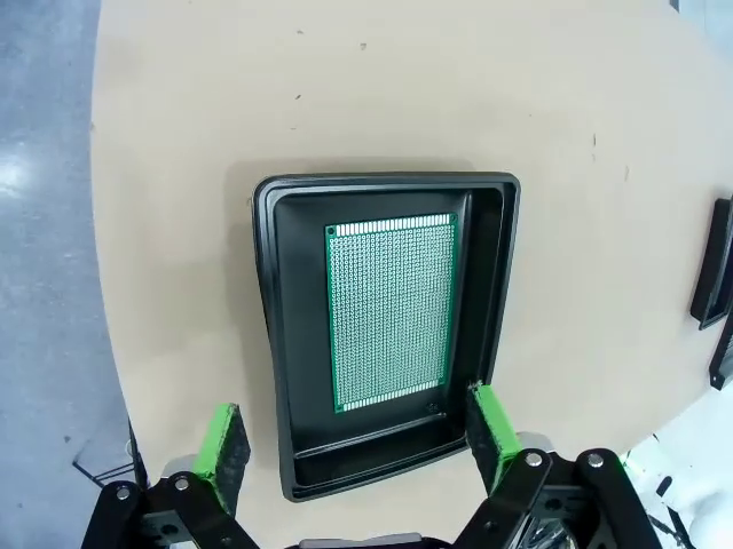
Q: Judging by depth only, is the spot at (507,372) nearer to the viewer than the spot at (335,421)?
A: nope
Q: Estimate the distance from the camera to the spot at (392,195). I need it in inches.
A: 8.3 inches
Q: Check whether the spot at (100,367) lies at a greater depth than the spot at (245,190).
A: yep
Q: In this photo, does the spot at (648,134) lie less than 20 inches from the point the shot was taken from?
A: yep
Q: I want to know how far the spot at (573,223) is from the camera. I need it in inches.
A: 11.0 inches
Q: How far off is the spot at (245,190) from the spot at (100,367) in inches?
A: 45.3 inches
